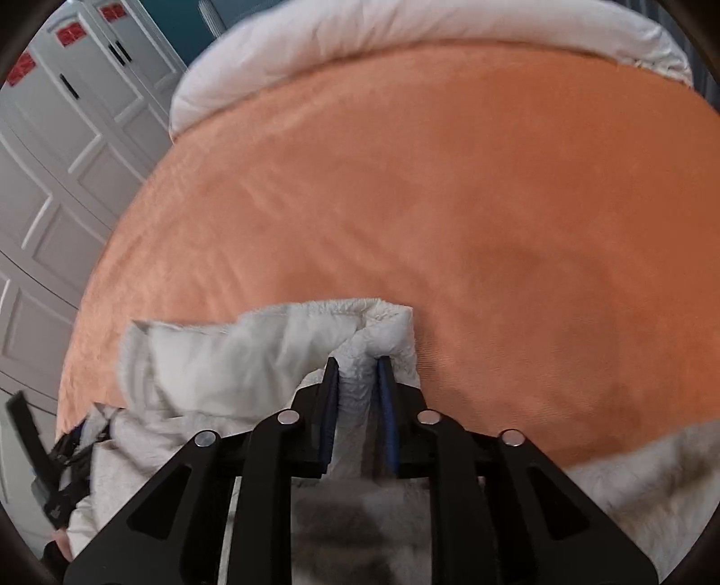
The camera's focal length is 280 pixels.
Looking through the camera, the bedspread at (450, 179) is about 7.0 inches away.
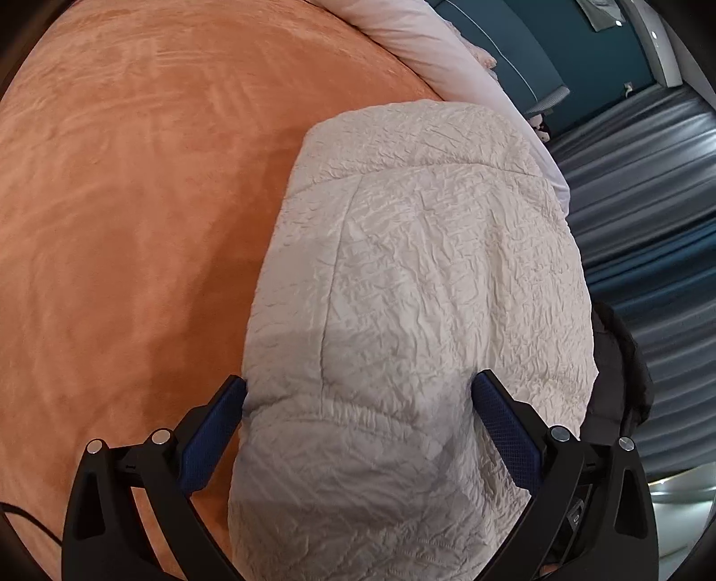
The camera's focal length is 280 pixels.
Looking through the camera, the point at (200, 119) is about 6.5 inches away.
